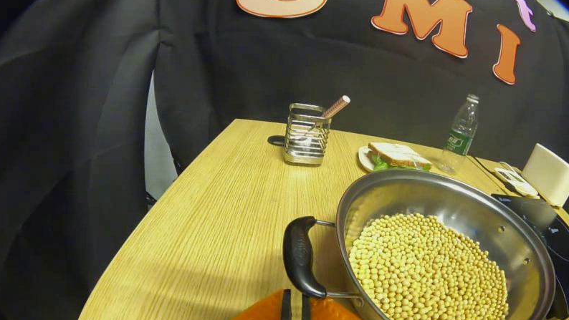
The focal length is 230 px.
<question>Judging from the image, how far is the steel pot @ [483, 213] from the sandwich @ [398, 156]? Answer in a sentence.</question>
<answer>The segment joining the steel pot @ [483, 213] and the sandwich @ [398, 156] has a length of 20.8 cm.</answer>
<question>How far does the sandwich @ [398, 156] lie from the point of view of this shot? Answer in a sentence.</question>
<answer>The distance between the lens and the sandwich @ [398, 156] is 40.3 cm.</answer>
<question>what is distance of the steel pot @ [483, 213] to the camera
Answer in a sentence.</question>
<answer>From where the picture was taken, the steel pot @ [483, 213] is about 23.1 cm away.</answer>
<question>I want the one farther from the camera, the point at [261, 267] or the wooden table @ [207, 231]. Answer in a sentence.</question>
<answer>Of the two, the point at [261, 267] and the wooden table @ [207, 231], the farther is the wooden table @ [207, 231].</answer>
<question>What's the distance from my viewpoint to the point at [451, 223]? Answer in a sentence.</question>
<answer>The camera is separated from the point at [451, 223] by 25.7 cm.</answer>
<question>Range to the point at [118, 274]? Answer in a sentence.</question>
<answer>The point at [118, 274] appears at a camera distance of 15.4 cm.</answer>
<question>Depth reading at the point at [154, 225]? Answer in a sentence.</question>
<answer>Measured from the camera, the point at [154, 225] is 23.1 cm away.</answer>
